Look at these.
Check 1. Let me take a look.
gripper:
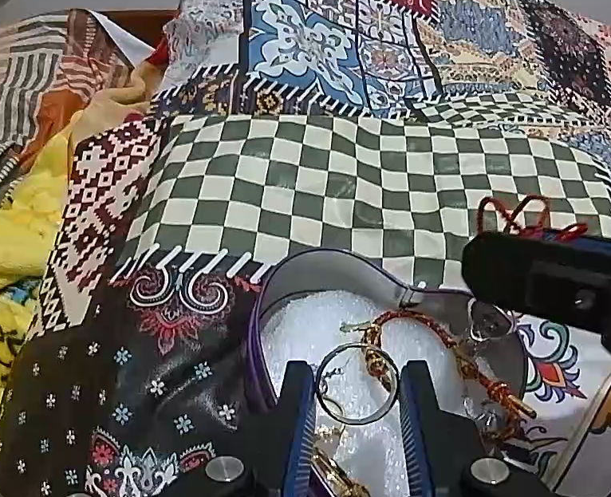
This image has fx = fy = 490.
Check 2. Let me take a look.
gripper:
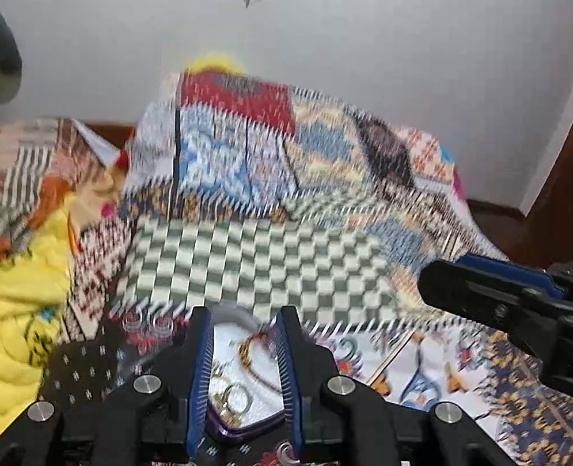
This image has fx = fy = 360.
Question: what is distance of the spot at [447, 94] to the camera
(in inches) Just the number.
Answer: 59.9

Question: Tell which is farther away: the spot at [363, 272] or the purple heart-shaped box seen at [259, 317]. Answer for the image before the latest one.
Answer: spot at [363, 272]

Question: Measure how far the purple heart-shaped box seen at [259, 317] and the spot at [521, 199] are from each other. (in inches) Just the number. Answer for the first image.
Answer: 6.2

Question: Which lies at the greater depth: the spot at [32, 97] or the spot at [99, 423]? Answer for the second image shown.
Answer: spot at [32, 97]

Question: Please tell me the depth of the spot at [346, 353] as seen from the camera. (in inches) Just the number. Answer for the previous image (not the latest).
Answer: 6.7

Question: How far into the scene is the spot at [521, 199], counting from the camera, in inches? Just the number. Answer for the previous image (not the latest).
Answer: 9.4

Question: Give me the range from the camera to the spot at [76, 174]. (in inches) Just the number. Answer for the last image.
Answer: 28.5

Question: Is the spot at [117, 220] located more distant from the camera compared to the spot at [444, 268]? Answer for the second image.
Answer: yes

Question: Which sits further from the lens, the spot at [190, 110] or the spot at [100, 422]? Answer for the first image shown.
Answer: spot at [190, 110]

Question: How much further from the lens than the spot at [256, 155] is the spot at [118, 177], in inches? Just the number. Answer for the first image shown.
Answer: 1.6

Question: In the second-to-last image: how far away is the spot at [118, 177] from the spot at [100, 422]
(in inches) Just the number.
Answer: 6.4

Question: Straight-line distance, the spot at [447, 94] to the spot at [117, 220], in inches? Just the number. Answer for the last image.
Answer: 65.5

